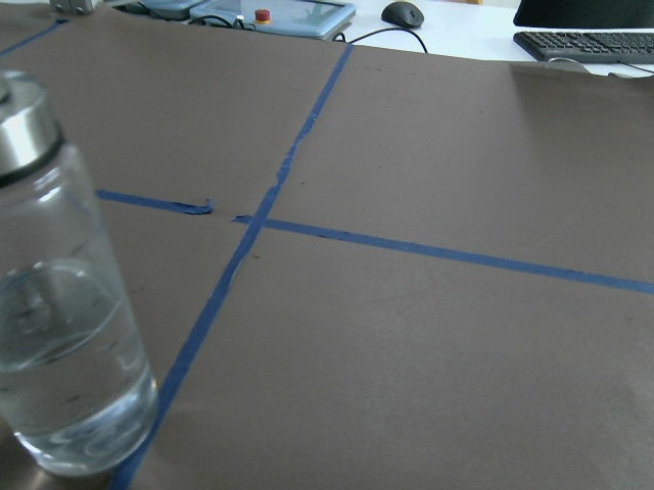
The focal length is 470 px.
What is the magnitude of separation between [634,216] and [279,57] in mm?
442

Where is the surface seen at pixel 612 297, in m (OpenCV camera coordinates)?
(0.194, 0.037, 0.322)

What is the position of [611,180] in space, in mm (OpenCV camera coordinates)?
(261, -58, 434)

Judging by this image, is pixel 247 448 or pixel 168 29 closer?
pixel 247 448

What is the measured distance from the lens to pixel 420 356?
0.277 meters

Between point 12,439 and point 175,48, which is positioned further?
point 175,48

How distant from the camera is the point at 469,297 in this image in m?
0.314

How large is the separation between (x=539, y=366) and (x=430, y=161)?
22.2cm

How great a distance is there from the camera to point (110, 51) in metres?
0.595

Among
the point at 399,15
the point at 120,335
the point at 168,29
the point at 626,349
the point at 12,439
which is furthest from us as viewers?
the point at 399,15

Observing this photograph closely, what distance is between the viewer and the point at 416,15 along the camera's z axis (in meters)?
1.035

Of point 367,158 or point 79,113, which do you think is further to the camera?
point 79,113

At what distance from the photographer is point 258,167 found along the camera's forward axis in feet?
1.365

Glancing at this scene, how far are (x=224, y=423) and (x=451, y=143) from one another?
0.344 m

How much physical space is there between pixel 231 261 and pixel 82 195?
0.170m

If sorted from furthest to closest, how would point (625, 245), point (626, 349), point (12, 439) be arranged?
point (625, 245)
point (626, 349)
point (12, 439)

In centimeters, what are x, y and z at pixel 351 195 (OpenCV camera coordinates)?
(1.9, -4.0, 39.2)

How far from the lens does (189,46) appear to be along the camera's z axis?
2.040 feet

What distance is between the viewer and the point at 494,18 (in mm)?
1113

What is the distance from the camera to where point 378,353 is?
0.910ft

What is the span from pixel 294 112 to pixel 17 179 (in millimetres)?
383

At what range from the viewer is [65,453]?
203mm

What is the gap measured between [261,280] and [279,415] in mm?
98
